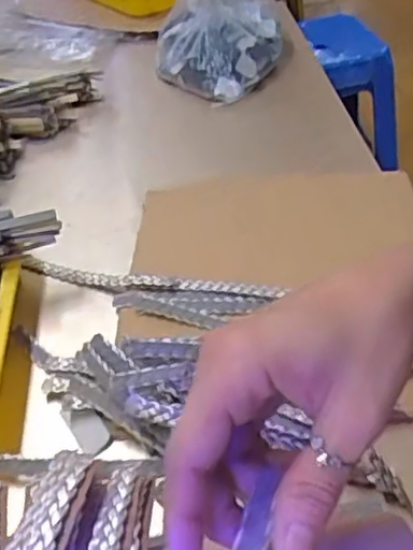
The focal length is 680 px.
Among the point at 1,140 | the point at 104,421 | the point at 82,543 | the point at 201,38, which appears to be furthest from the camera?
the point at 201,38

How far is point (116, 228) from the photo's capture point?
66.0 cm

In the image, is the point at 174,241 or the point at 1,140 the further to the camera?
the point at 1,140

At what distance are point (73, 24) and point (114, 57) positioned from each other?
11.9 centimetres

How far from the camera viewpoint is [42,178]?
2.386 feet

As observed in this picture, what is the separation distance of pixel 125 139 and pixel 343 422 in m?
0.61

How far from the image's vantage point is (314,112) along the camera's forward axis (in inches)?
34.28

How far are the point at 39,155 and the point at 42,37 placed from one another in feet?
0.99

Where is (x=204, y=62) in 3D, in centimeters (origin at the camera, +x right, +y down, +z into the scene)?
(-0.2, -25.7, 81.1)

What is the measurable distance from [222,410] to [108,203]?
48.5cm

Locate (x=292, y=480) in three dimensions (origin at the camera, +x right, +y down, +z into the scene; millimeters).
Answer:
(30, 71, 238)

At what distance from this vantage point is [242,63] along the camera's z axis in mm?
806

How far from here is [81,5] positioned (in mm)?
1038

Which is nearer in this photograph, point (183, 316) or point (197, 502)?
point (197, 502)

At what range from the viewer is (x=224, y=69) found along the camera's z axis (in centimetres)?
80.0

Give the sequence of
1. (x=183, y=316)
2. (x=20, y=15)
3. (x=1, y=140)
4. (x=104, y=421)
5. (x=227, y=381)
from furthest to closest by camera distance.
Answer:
(x=20, y=15)
(x=1, y=140)
(x=183, y=316)
(x=104, y=421)
(x=227, y=381)

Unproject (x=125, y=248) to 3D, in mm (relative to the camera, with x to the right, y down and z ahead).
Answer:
(-76, -25, 639)

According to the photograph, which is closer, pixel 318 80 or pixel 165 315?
pixel 165 315

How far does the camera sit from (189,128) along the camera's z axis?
0.80 m

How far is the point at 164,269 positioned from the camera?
65.7 cm

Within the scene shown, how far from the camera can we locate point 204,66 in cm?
80.9

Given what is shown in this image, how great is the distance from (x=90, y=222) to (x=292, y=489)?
467 mm

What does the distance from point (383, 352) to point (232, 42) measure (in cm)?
66.8
